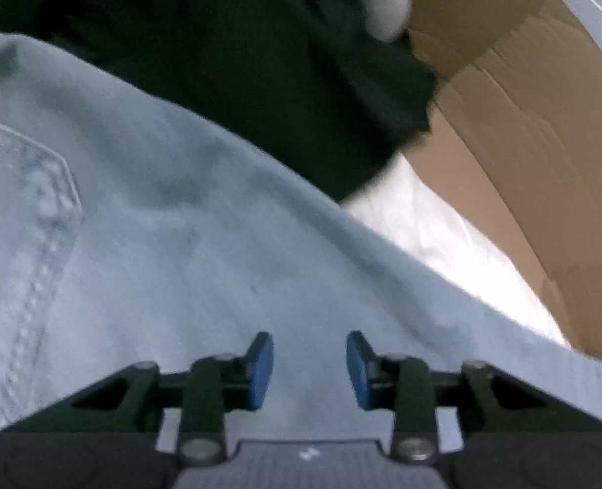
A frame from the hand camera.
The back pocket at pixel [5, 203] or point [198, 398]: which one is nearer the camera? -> That would be point [198, 398].
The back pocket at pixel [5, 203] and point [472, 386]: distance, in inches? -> roughly 8.4in
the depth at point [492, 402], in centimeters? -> Estimated at 7.0cm.
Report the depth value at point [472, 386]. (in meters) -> Its depth is about 0.079m.
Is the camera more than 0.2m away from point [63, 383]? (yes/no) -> no
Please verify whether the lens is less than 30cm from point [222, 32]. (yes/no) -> yes
